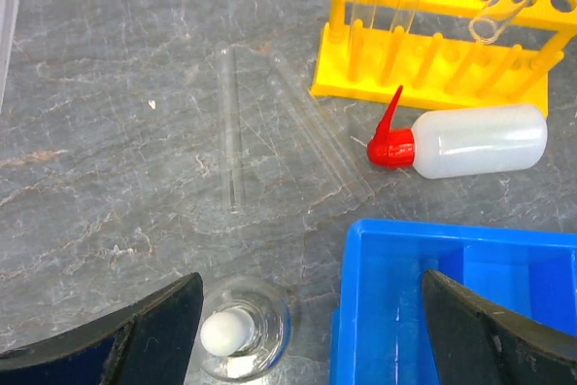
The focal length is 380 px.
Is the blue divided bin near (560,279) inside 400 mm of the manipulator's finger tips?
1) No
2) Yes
2) Yes
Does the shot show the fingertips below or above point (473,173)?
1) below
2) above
1) below
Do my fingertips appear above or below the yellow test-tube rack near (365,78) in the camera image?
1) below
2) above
1) below
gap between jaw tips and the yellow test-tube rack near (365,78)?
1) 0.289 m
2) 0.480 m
1) 0.289 m
